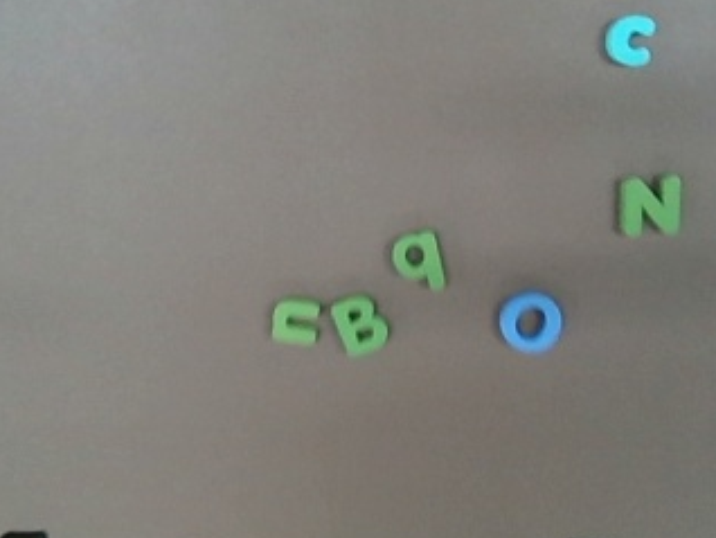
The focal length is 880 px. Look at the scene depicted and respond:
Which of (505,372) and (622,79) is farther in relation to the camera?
(505,372)

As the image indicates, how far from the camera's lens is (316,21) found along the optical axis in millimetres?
439

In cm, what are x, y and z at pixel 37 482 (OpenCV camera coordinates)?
(-18.4, 12.3, 50.3)

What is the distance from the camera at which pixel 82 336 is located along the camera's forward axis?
1.576 feet

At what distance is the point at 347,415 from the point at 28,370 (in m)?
0.179

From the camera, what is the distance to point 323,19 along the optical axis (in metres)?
0.439

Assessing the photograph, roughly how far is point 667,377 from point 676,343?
2.0 cm

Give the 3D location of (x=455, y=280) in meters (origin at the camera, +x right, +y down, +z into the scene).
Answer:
(0.053, 0.006, 0.475)

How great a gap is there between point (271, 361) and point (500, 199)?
154 mm

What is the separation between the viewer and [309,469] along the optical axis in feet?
1.651

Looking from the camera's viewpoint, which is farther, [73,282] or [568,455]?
[568,455]

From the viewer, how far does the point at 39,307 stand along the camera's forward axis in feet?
1.561

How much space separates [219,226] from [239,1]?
117 mm

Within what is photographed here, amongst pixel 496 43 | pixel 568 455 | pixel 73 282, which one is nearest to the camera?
pixel 496 43

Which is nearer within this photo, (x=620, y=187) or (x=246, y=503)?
(x=620, y=187)

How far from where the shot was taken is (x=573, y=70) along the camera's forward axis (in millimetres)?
447

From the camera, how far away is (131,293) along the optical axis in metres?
0.475

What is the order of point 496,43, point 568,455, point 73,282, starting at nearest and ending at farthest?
point 496,43 < point 73,282 < point 568,455

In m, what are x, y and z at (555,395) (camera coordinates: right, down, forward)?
(0.111, 0.071, 0.493)

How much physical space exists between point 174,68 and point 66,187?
0.282 feet

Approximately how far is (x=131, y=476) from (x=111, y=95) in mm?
215

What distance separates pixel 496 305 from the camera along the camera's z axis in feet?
1.572

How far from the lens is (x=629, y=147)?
0.458 metres
